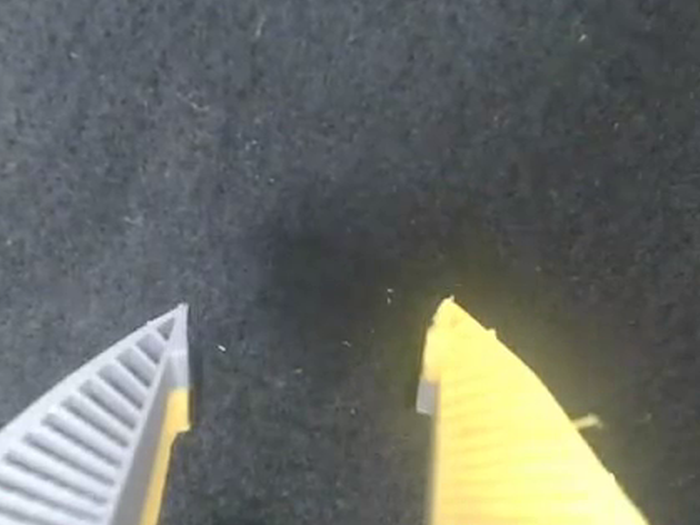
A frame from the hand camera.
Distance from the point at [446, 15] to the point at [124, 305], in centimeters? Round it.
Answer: about 8 centimeters
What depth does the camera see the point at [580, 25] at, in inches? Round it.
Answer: about 5 inches
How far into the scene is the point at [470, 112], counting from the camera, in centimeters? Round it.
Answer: about 14 centimeters
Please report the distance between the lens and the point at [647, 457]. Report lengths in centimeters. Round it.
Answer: about 17 centimeters
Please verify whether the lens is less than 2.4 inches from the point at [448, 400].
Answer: no
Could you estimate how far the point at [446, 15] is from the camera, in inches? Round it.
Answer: about 5 inches
